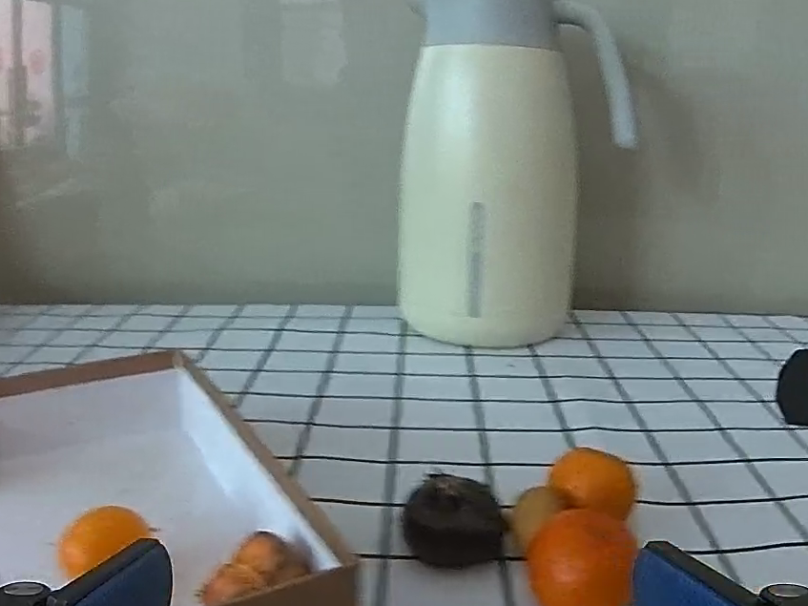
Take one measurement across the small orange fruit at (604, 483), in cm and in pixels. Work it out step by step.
True size: about 3.8 cm
Edges: (551, 466), (637, 494)
Size in the image = sqrt((637 - 551)^2 + (494 - 466)^2) = 90 px
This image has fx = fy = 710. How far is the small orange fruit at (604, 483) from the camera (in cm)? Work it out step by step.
Distance from the camera = focal length * true size / size in the image = 710 * 3.8 / 90 = 30.0 cm
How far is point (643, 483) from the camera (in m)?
0.334
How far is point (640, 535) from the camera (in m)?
0.290
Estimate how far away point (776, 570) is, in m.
0.261
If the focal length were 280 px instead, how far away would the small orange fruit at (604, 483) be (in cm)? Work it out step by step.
Distance from the camera = focal length * true size / size in the image = 280 * 3.8 / 90 = 11.8 cm
